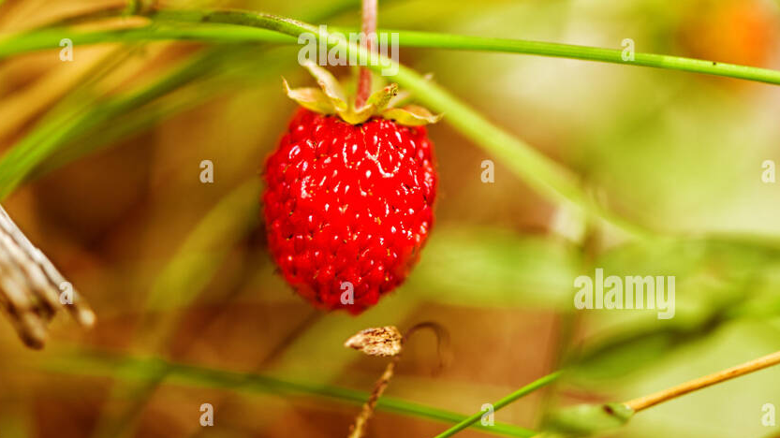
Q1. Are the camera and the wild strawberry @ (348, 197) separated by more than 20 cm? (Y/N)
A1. N.

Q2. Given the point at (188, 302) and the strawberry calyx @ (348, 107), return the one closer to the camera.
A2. The strawberry calyx @ (348, 107).

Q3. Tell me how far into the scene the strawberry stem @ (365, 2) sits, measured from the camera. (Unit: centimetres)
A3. 7.6 cm.

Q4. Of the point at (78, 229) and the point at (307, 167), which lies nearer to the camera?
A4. The point at (307, 167).

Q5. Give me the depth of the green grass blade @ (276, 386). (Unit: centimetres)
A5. 9.0 cm.

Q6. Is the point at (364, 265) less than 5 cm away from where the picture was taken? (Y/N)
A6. N.

